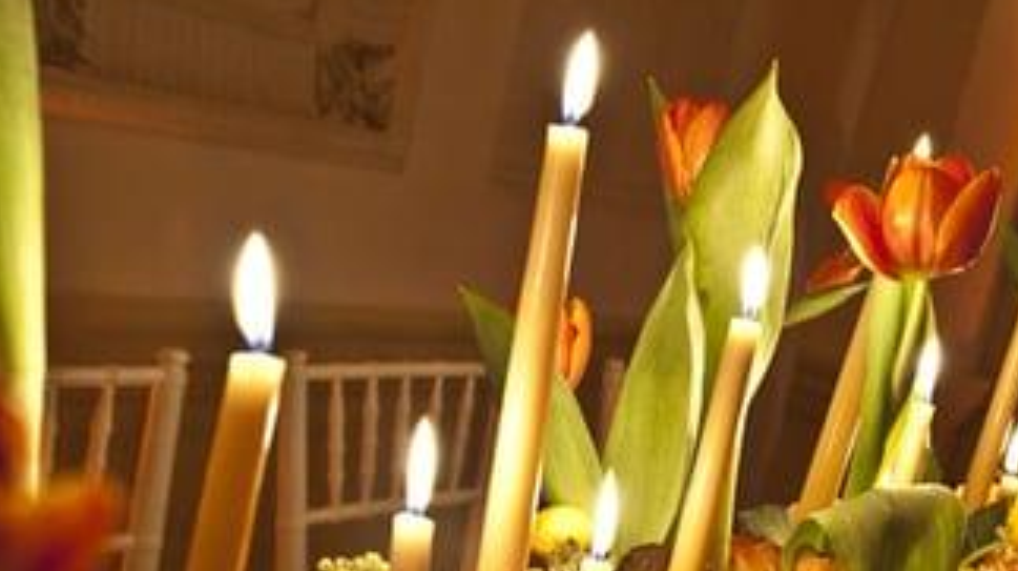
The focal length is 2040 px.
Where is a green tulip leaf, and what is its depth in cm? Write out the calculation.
Pixel: (745, 222)
Edges: (704, 402), (767, 70)
Apparent size = sqrt((767 - 704)**2 + (402 - 70)**2) = 338 px
Actual size ~ 14.9 cm
Distance from the camera = focal length * actual size / apparent size = 2040 * 14.9 / 338 = 89.9 cm
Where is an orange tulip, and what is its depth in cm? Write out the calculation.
Pixel: (915, 222)
Edges: (811, 279), (1000, 184)
Apparent size = sqrt((1000 - 811)**2 + (279 - 184)**2) = 212 px
Actual size ~ 9.5 cm
Distance from the camera = focal length * actual size / apparent size = 2040 * 9.5 / 212 = 91.4 cm
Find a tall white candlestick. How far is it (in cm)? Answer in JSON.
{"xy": [531, 358], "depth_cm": 78.3}
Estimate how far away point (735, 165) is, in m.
0.900
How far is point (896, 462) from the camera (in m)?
1.038
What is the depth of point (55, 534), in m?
0.455
